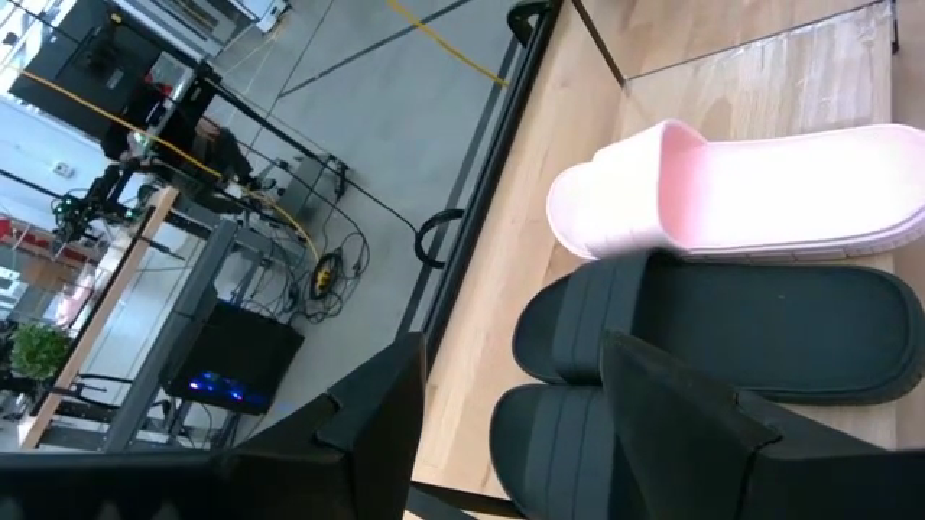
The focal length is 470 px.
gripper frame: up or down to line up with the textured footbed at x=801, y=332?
down

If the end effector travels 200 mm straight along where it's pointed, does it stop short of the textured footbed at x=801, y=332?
no

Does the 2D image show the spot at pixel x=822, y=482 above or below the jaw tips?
below

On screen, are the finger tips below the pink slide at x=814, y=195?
yes

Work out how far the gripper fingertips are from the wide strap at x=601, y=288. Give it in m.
0.219

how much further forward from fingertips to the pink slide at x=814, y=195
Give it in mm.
179

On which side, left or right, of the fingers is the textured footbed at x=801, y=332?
right

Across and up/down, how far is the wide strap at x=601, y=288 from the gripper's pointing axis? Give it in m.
0.080 right and 0.066 down

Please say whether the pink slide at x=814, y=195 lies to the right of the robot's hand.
yes

